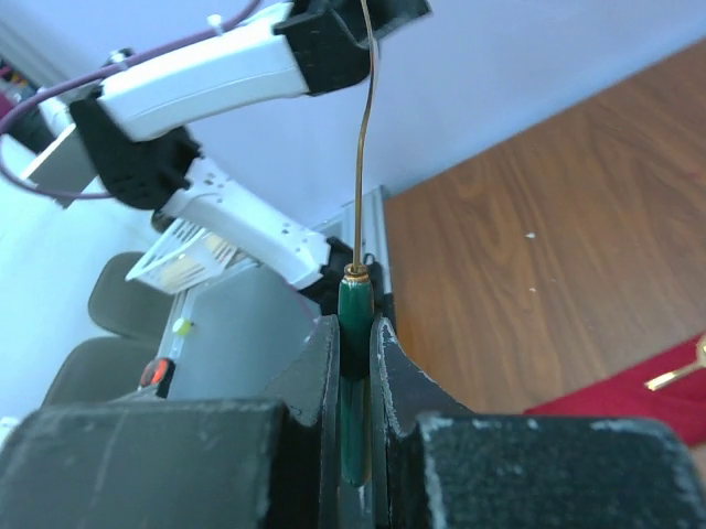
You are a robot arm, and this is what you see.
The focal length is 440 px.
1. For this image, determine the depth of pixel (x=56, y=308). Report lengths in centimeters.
Roughly 214.1cm.
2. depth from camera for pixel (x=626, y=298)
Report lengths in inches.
Roughly 18.5in.
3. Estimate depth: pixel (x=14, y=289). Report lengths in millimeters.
Roughly 2044mm.
